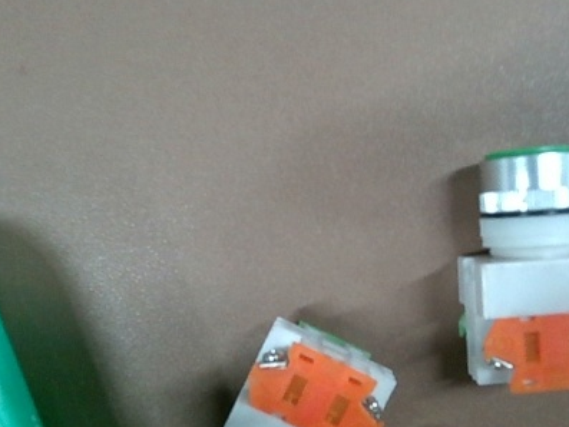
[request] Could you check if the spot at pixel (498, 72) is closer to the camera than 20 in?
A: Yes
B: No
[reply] A: Yes
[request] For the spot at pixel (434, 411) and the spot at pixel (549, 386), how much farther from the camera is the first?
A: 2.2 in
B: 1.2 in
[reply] B: 1.2 in
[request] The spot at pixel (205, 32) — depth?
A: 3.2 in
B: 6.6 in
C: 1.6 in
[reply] B: 6.6 in
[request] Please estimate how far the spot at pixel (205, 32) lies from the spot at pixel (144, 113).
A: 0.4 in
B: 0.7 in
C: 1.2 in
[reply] C: 1.2 in
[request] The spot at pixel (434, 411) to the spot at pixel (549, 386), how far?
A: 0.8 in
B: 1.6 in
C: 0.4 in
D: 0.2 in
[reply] B: 1.6 in
